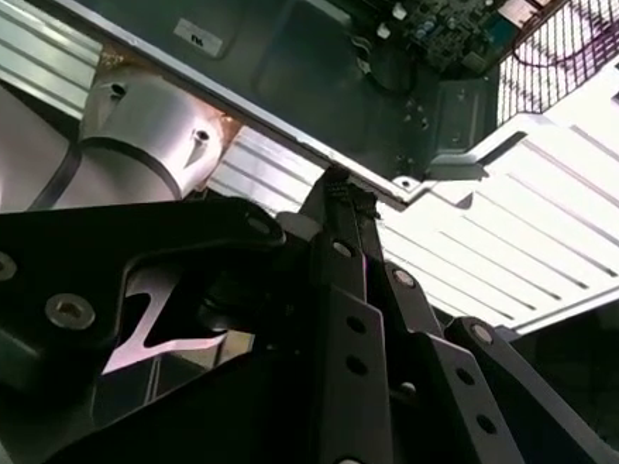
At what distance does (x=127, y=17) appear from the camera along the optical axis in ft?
1.070

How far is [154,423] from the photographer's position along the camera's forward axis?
67 millimetres

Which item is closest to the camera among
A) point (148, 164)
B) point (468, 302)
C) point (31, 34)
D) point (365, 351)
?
point (365, 351)

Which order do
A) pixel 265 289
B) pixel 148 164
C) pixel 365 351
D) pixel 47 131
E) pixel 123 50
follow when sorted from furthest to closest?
pixel 148 164
pixel 47 131
pixel 123 50
pixel 265 289
pixel 365 351

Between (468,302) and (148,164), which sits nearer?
(148,164)

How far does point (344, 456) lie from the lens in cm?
6.5

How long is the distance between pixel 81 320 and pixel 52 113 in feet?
2.183

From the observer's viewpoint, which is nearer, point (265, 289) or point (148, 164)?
point (265, 289)

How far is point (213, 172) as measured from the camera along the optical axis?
67.6 cm

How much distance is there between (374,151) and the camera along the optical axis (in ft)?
1.243

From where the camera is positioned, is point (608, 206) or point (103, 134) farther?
point (608, 206)

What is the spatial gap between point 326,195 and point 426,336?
0.189 ft

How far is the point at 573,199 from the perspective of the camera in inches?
22.64

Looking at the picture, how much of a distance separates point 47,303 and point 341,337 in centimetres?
4.2

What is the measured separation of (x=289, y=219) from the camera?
0.131 meters

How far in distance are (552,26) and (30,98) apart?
0.559 m

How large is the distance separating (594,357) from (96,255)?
2397mm

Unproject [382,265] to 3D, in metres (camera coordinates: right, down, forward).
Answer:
(0.016, 0.008, 0.125)

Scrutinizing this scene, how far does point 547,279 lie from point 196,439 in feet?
2.278

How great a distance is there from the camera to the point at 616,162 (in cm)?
52.8

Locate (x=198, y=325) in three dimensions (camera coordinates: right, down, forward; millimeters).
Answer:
(-22, 18, 107)

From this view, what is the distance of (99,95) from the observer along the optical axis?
552mm

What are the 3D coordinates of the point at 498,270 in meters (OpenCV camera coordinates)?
(0.233, 0.047, 0.698)
